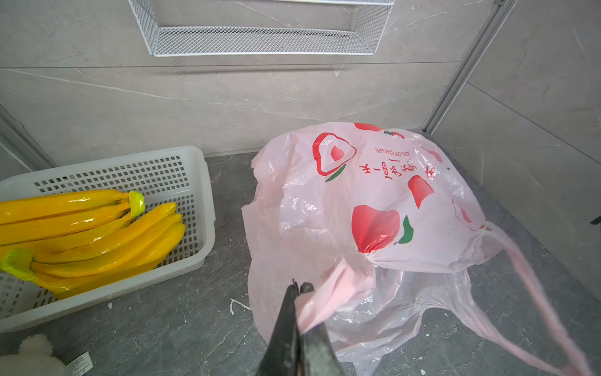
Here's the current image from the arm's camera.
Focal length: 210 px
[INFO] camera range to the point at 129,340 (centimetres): 34
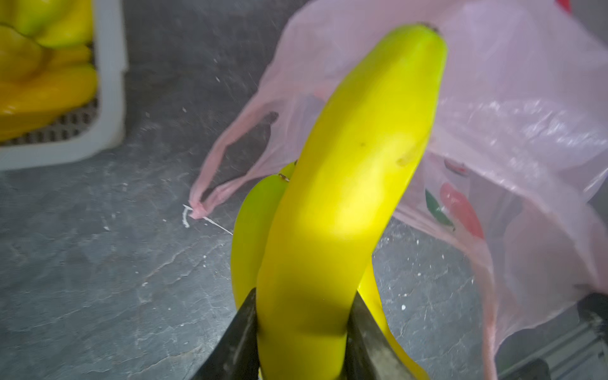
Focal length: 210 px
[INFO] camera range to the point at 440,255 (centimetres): 36
